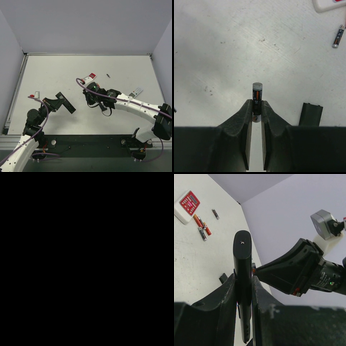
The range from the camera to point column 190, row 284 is 30 cm.
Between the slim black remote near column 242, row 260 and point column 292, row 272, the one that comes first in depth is the slim black remote near column 242, row 260.
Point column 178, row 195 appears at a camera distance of 37 cm.
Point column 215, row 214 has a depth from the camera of 54 cm.
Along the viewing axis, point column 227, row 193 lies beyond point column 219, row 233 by 32 cm.
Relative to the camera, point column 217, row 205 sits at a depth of 60 cm.
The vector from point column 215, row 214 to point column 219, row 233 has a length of 8 cm.
